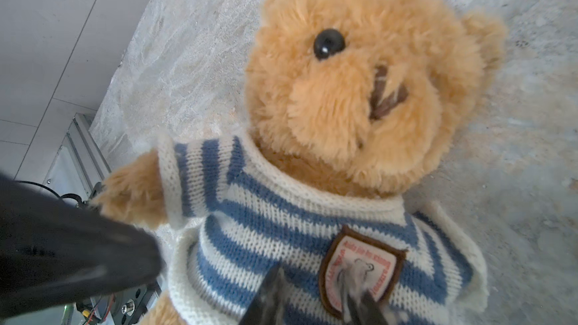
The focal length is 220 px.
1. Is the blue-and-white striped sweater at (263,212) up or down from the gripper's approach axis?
up
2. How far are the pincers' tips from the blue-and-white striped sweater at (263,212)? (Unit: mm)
approx. 31 mm
